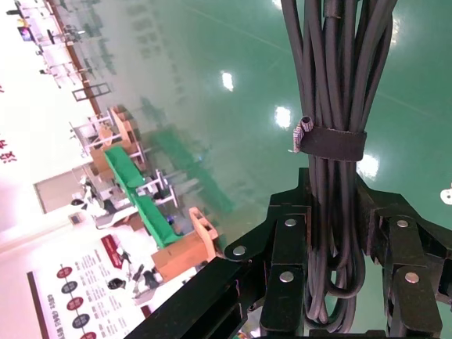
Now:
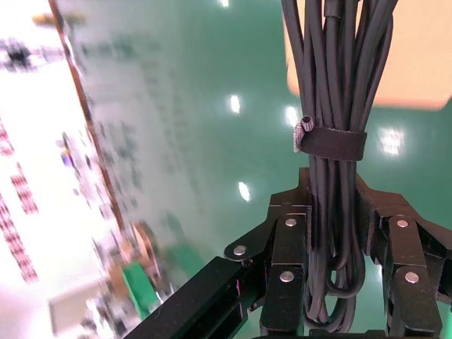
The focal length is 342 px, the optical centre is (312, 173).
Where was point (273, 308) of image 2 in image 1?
on the gripper
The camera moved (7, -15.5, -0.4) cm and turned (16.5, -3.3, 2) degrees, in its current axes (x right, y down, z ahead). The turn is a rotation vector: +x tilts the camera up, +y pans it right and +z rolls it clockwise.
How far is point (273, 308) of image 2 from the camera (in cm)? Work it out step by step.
In image 1: it moves with the camera, so can't triangulate
Depth by eye ≈ 8.6 cm
